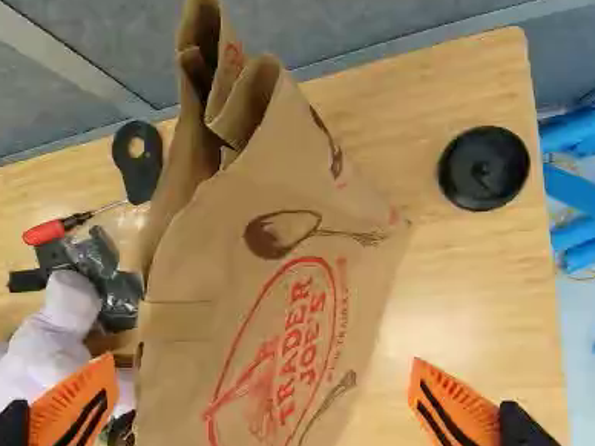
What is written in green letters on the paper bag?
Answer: The letters are red rather than green, and they read "Trader Joe's".
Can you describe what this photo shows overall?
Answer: A brown paper bag with printed lettering and drawings lies on a light wooden surface, seen between two orange gripper fingers. Around it are a round black object, a tool and some dark items, with a white bundle at the lower left. There are grey panels behind the surface and blue objects at the right edge.
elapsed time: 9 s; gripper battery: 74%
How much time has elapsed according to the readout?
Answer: 9 seconds
Compute the depth of the point at (227, 48) in camera coordinates. I need it in cm.
Answer: 15.4 centimetres
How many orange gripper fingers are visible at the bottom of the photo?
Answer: There are two orange gripper fingers.
Is the point at (591, 360) at a shallower depth than the bag @ (249, 350)?
Answer: no
